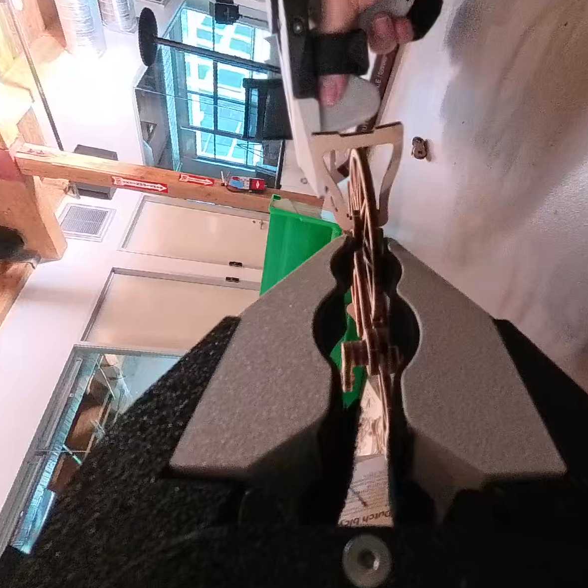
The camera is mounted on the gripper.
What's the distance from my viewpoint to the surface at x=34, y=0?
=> 4.67m
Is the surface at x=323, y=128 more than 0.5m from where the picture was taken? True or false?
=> false
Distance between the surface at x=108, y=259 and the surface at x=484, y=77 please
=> 5.09m
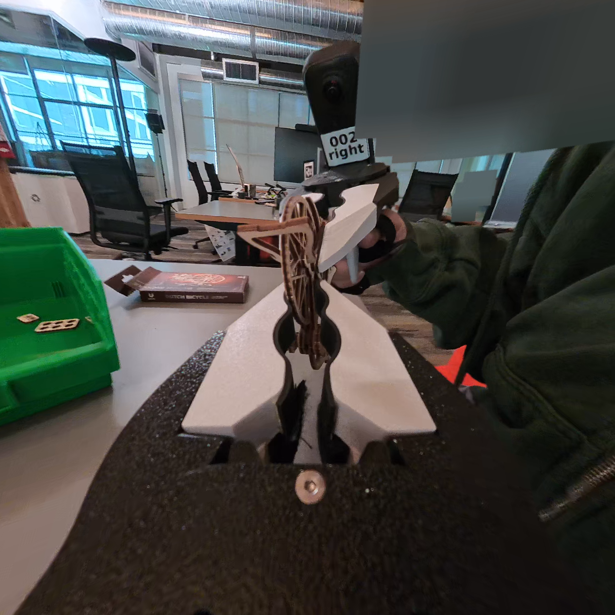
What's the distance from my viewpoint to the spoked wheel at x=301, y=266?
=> 0.12m
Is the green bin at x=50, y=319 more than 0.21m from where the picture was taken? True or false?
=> true
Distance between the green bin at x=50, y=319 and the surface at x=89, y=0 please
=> 5.78m
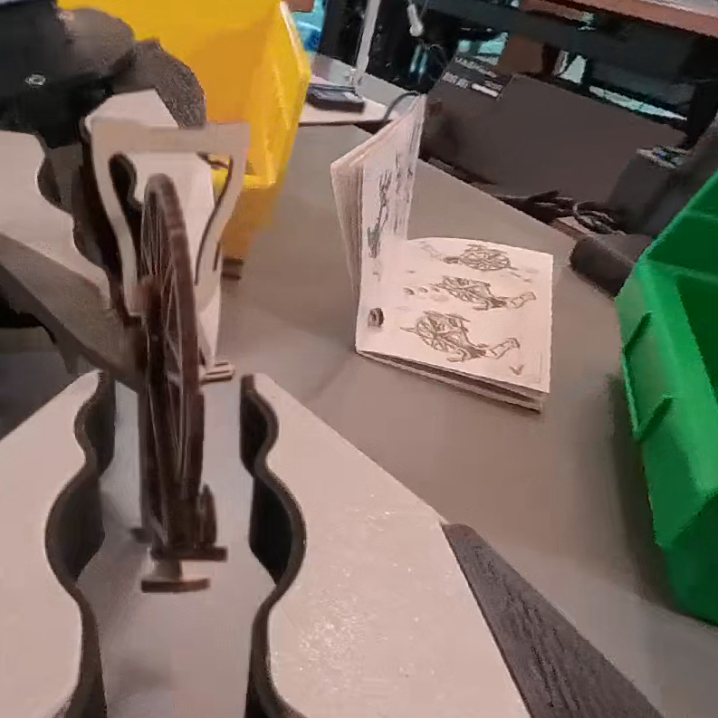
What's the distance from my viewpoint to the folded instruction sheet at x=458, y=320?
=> 0.41m
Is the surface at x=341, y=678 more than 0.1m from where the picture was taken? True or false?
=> false
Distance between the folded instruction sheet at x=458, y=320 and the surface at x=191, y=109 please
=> 0.22m
